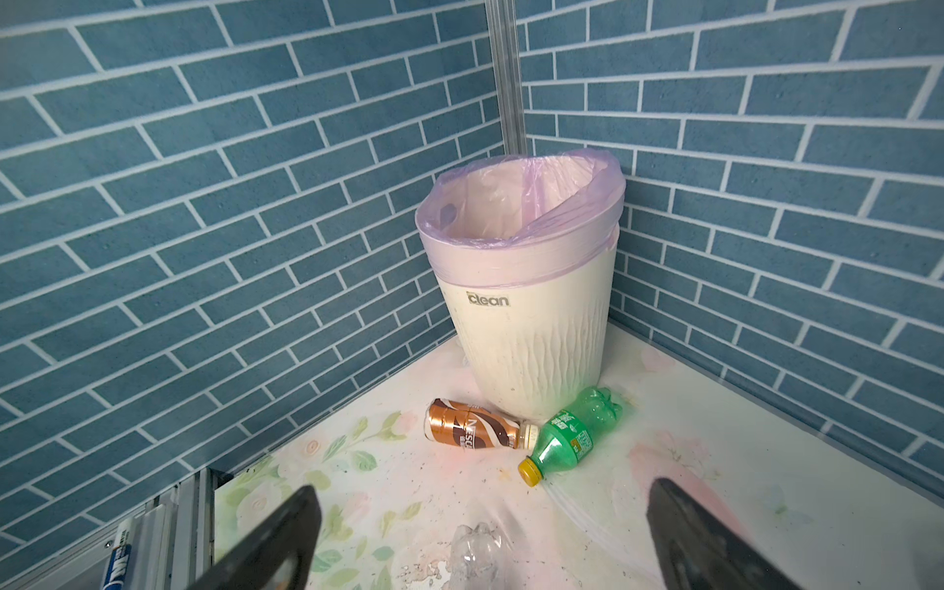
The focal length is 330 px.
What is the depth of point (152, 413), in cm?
48.9
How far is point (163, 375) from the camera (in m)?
0.479
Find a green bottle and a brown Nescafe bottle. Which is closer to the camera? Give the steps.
Green bottle: at (572, 431), depth ≈ 43.2 cm
Brown Nescafe bottle: at (460, 425), depth ≈ 47.7 cm
Compare the depths: 43.2 < 47.7
Answer: green bottle
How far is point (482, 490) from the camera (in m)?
0.459
